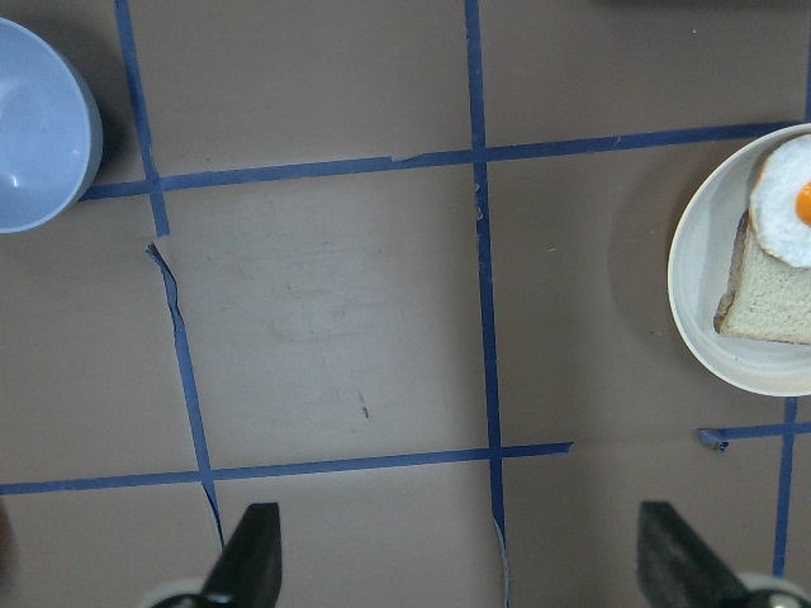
### Could you work out how far sideways the hand has to go to line up with the plate near (767,367), in cm?
right by 26.3

### What's the along-axis gap between the gripper tips and the plate near (767,367), in cm? Digits only.
29.5

